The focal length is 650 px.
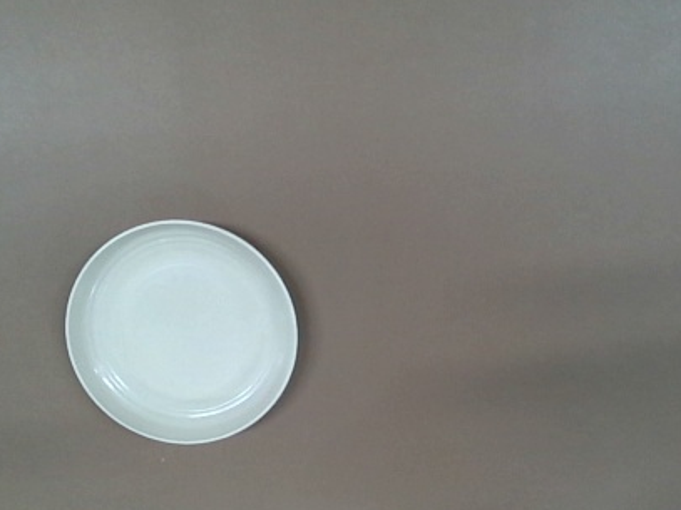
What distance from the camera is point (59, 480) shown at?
23.12 inches

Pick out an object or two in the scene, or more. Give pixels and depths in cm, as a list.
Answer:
- beige plate (183,333): 56.5 cm

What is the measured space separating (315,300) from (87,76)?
0.872ft

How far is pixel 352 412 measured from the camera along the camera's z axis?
58.6 cm

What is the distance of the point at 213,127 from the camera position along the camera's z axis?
0.55 m

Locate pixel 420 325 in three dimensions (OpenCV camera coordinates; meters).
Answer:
(0.071, 0.063, 0.576)

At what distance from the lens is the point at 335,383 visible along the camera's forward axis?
581mm

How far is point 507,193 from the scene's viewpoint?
56.2 centimetres

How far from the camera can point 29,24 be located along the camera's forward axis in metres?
0.53

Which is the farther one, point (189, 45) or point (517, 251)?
point (517, 251)

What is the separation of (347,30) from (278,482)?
40.4cm

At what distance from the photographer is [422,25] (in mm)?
539

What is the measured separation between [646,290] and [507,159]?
0.563ft

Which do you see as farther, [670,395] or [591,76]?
[670,395]

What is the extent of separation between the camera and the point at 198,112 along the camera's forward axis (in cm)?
54.3

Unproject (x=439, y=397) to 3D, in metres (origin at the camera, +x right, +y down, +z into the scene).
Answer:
(0.090, 0.130, 0.587)

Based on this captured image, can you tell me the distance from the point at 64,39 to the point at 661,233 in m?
0.53
